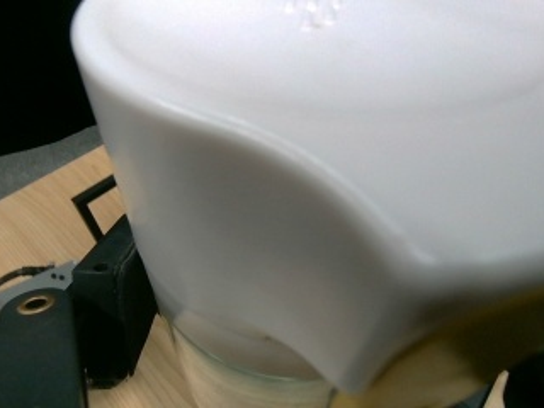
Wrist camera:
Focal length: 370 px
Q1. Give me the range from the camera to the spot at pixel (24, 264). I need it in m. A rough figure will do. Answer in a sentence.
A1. Along the camera's viewing axis, the spot at pixel (24, 264) is 0.42 m out.

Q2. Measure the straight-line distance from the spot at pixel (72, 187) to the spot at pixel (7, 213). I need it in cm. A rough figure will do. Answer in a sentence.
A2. In the real scene, the spot at pixel (72, 187) and the spot at pixel (7, 213) are separated by 9 cm, point to point.

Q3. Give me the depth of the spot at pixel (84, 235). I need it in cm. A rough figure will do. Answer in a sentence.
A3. The camera sees the spot at pixel (84, 235) at a depth of 46 cm.

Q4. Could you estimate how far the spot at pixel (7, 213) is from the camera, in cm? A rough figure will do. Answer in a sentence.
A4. From the lens, the spot at pixel (7, 213) is about 47 cm away.

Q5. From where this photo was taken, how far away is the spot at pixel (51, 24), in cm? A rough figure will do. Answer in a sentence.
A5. From where the picture was taken, the spot at pixel (51, 24) is about 113 cm away.

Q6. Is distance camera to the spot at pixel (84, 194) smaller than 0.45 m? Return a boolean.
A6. true

